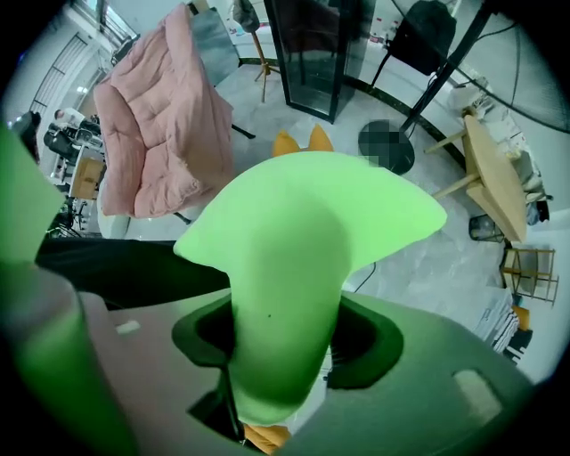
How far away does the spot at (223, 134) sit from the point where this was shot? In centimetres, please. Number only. 44.9
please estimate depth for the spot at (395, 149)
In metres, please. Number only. 0.637
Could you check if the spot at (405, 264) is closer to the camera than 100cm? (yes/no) yes
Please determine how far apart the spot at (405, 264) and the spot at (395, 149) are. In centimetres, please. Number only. 70.9
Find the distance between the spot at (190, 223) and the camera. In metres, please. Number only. 0.847
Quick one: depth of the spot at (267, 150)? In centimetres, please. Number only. 81.5
